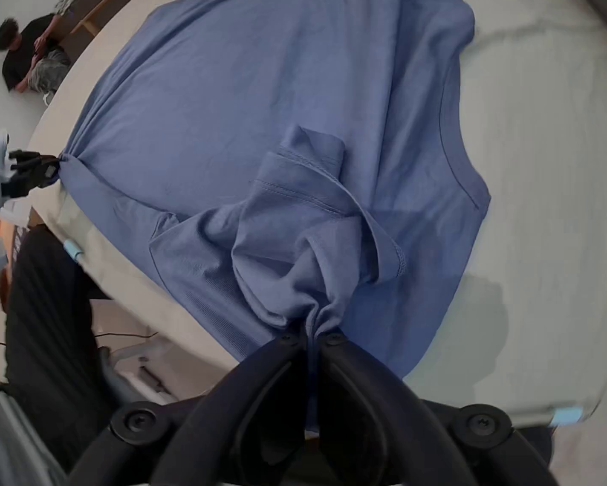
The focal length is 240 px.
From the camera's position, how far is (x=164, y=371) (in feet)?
3.571

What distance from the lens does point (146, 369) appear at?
1.108m

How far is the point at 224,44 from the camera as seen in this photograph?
21.9cm

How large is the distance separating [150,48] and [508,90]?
0.506m

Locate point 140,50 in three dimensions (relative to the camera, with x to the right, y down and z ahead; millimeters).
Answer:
(-287, -319, 261)

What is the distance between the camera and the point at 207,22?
0.228 metres

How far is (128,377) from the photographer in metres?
1.112

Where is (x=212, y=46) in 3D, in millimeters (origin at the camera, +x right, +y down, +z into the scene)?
(-119, -243, 223)

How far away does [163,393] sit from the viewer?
41.56 inches

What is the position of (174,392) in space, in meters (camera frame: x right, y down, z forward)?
(-0.702, 0.824, 1.048)

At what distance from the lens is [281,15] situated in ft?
0.668

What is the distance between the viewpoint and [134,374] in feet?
3.656

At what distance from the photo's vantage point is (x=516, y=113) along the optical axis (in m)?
0.143
